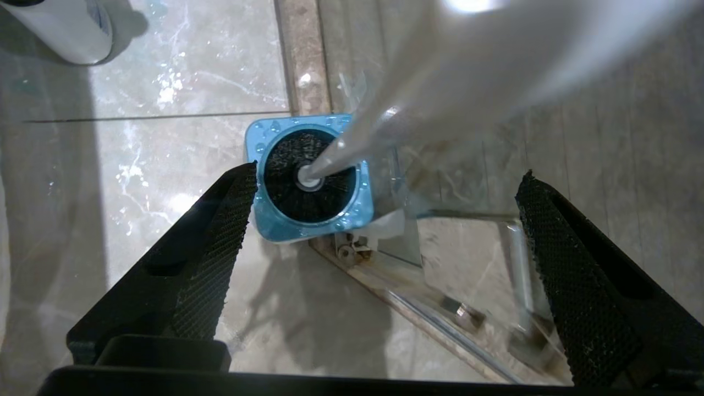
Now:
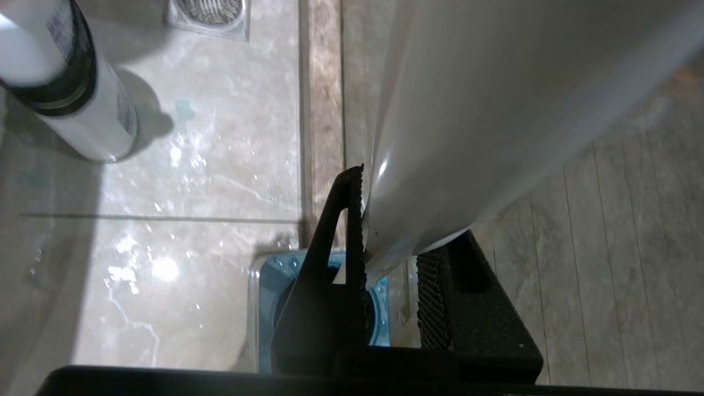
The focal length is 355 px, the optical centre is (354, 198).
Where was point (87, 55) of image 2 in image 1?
out of view
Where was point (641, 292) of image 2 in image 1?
[628, 160]
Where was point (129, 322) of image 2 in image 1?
[145, 212]
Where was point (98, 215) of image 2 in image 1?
[95, 118]
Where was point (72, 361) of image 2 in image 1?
[105, 245]
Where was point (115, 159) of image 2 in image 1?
[98, 62]
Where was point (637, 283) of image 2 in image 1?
[625, 151]
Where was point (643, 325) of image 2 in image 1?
[628, 190]
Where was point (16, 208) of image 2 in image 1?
[18, 116]
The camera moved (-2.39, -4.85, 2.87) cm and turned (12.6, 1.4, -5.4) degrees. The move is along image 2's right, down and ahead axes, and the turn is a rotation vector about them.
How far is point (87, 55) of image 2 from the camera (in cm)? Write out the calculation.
Same point in image 1: out of view, so can't triangulate
Estimated depth ≈ 25.1 cm
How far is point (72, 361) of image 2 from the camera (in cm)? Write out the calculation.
Same point in image 1: (105, 245)
Lens distortion: small
With the camera's turn undone = (105, 245) rotated by (-12.6, -1.4, 5.4) degrees = (72, 303)
Shift in y = 303 − 361 = -58 px
Pixels from centre = 303 − 198 = 105 px
Depth = (focal length × move down − pixels from centre × move ahead) / shift = (355 × (-4.85) − 105 × 2.87) / (-58) = (-1721.75 − 301.35) / (-58) = -2023.1 / (-58) = 34.9 cm
